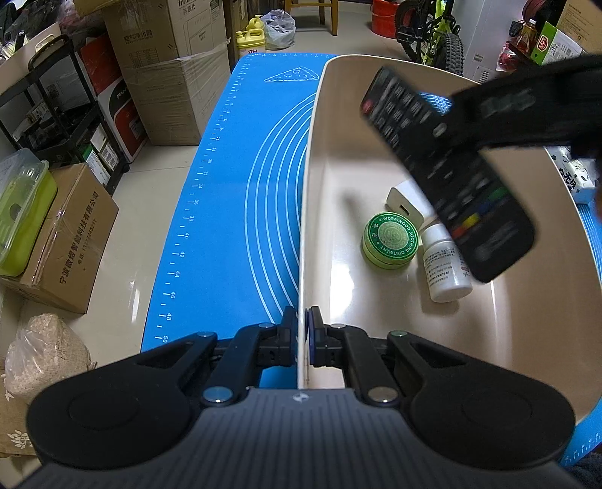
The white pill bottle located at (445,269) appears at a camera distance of 205 mm.
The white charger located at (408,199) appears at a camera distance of 242 mm.
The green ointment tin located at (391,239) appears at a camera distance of 232 mm.
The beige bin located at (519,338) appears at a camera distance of 182 mm.
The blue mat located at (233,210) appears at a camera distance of 272 mm.
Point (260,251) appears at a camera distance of 251 mm.
